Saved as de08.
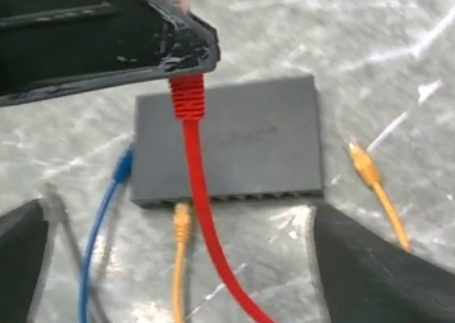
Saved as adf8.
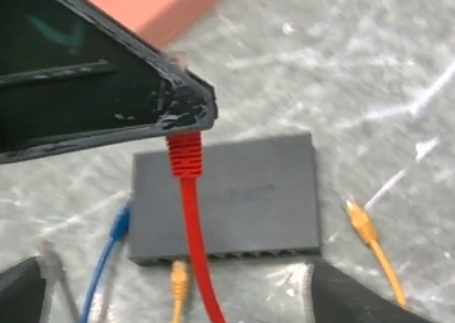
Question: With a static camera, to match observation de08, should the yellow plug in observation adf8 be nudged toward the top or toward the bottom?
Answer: toward the top

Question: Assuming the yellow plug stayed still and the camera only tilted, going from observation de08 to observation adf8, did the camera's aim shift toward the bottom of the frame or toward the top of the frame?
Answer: toward the top of the frame

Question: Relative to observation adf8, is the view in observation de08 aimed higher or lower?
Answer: lower

